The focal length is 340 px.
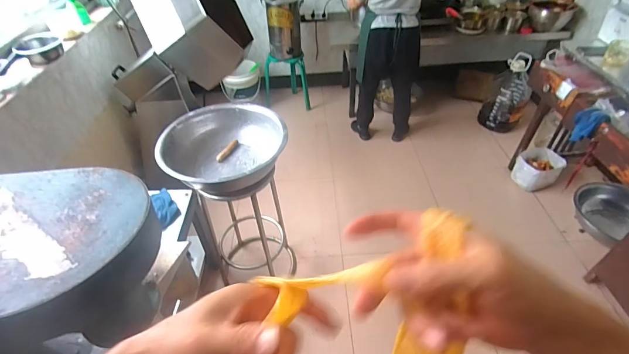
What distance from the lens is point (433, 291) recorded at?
21.3 cm

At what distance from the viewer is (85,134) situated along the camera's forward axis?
1.58 m

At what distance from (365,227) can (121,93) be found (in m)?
1.93

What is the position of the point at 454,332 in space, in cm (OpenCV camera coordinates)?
(9.2, 10.2, 22.4)

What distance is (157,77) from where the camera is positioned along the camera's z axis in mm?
1757

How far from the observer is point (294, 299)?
0.26m

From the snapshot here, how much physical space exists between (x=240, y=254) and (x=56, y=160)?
0.91 m

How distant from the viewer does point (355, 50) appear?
2395 mm

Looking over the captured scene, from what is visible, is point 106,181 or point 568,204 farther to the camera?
point 568,204

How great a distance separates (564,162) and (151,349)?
261.1 centimetres

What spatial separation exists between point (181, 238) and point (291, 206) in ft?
2.72

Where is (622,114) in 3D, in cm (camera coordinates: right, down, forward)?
(129.5, -26.2, 143.9)

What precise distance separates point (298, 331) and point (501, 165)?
1807 mm

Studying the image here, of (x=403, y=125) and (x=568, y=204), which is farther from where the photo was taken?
(x=403, y=125)

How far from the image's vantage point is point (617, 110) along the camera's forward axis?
58.04 inches

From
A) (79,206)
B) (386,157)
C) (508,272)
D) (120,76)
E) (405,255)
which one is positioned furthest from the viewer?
(386,157)

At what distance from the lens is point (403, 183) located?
7.587 ft

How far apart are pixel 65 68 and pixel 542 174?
101.12 inches

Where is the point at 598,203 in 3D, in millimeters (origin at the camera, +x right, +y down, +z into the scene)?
(1654, 155, 1997)

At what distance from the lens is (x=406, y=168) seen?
2.40m

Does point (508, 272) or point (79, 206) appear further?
point (79, 206)

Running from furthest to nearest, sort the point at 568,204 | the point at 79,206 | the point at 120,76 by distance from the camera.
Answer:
the point at 568,204 > the point at 120,76 > the point at 79,206

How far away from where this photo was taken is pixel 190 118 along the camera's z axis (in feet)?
4.21
